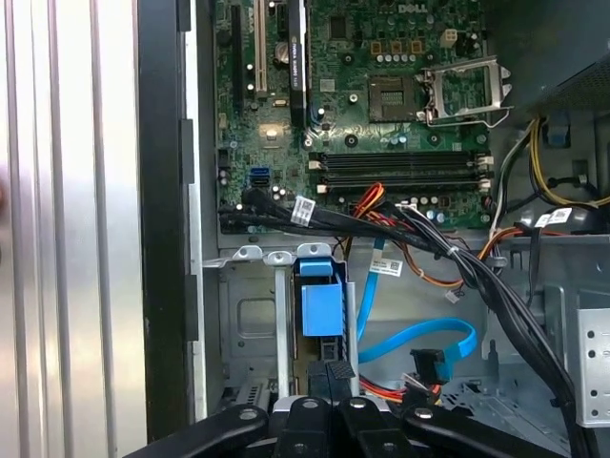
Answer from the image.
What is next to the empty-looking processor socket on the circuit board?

An open metal bracket is right next to the socket.

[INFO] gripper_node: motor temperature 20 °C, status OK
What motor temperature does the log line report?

The log reports a motor temperature of 20 °C.

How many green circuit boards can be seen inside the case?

One green board

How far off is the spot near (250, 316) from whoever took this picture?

I'd say 34.8 centimetres.

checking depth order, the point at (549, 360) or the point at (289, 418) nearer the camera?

The point at (289, 418) is the nearer one.

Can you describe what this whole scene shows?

The photo looks into an open desktop computer case, with a green circuit board at the top and bundles of cables running across the middle. Bright blue cables and a blue plastic part stand out in the metal lower section. A black gripper reaches in from the bottom edge, and a ridged silvery surface lies to the left.

